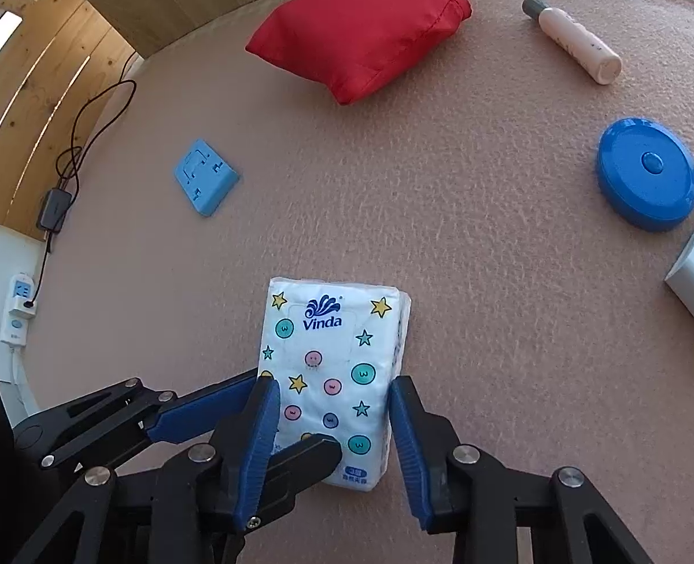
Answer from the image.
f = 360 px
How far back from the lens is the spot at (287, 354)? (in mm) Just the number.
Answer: 126
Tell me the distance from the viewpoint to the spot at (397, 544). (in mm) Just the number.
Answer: 118
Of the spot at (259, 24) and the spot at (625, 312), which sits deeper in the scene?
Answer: spot at (259, 24)
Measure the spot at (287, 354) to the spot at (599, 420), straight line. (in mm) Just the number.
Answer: 119
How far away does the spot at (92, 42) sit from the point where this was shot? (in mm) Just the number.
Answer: 421
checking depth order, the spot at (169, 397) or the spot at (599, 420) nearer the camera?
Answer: spot at (599, 420)
